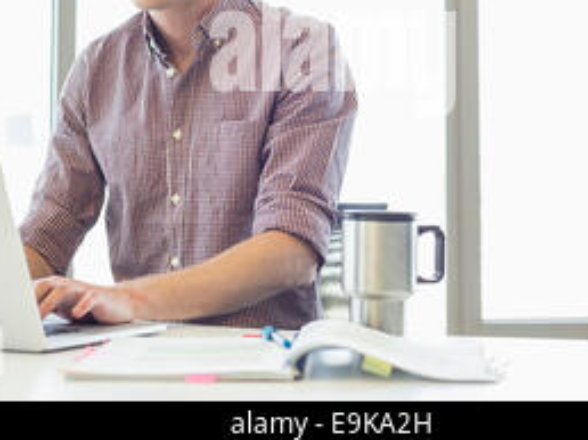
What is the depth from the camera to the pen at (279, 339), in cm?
119.9
